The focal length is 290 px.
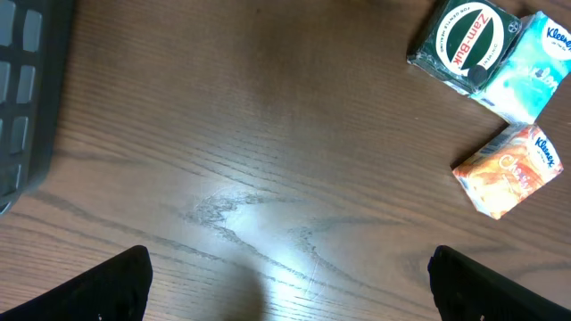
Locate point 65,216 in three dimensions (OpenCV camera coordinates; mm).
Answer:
(-201, 50, 260)

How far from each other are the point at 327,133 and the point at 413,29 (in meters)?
0.12

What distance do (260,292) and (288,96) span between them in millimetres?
189

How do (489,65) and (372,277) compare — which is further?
(372,277)

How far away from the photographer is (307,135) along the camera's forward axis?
0.851 feet

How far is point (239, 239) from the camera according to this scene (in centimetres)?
27.3

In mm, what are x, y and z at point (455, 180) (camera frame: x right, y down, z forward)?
(161, 18, 274)

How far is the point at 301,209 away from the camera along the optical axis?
271mm

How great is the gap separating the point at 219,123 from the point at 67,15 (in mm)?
141

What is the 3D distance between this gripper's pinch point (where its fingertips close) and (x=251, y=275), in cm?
20.3

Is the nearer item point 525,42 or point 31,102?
point 31,102

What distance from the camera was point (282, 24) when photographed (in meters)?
0.24

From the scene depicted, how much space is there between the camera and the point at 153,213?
0.867 ft

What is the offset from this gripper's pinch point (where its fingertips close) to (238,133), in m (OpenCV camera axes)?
(-0.042, -0.058, 0.161)

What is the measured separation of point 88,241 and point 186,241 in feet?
0.29

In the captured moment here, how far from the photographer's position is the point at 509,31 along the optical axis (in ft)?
0.75

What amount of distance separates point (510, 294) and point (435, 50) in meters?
0.21

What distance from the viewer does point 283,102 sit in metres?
0.25

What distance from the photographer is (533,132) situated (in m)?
0.24

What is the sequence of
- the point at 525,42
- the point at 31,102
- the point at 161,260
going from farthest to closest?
the point at 161,260 → the point at 525,42 → the point at 31,102

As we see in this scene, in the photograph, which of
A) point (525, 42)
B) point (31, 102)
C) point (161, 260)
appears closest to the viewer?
point (31, 102)

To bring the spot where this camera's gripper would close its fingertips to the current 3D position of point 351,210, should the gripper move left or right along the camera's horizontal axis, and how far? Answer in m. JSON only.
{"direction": "right", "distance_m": 0.061}

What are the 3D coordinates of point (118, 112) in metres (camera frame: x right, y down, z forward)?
(-0.145, -0.042, 0.247)

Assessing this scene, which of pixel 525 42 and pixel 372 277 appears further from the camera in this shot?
pixel 372 277

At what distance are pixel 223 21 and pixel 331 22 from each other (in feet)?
0.30

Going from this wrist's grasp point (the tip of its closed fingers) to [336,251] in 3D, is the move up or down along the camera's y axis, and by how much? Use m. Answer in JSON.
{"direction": "down", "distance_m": 0.053}

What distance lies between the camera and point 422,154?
268 mm
